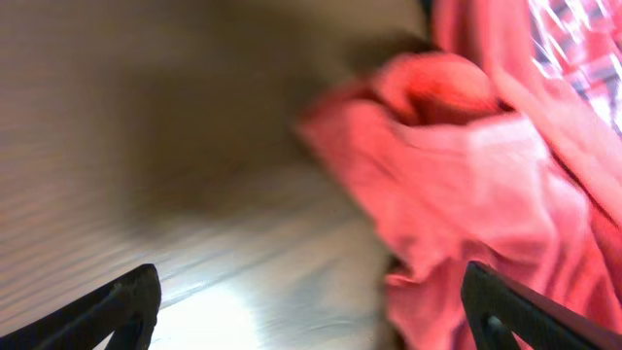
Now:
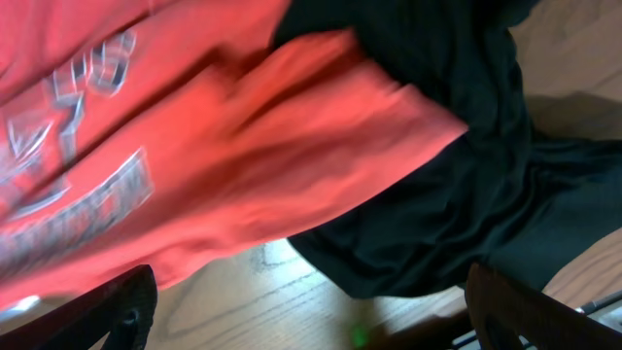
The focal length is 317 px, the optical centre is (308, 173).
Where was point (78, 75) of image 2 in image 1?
out of view
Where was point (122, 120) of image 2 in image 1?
out of view
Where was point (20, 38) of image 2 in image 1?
out of view
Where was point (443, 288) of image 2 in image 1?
out of view
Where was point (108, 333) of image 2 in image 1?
on the gripper
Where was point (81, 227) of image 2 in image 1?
out of view
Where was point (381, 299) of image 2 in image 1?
out of view
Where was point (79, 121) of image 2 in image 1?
out of view
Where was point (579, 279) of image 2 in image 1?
out of view
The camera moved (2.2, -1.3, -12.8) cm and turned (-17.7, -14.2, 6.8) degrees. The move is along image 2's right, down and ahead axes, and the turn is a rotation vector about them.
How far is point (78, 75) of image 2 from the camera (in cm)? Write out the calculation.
Match in image 1: out of view, so can't triangulate
Depth by eye ~ 26.0 cm
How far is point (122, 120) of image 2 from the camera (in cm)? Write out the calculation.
Match in image 1: out of view, so can't triangulate
Depth by eye ~ 27.1 cm
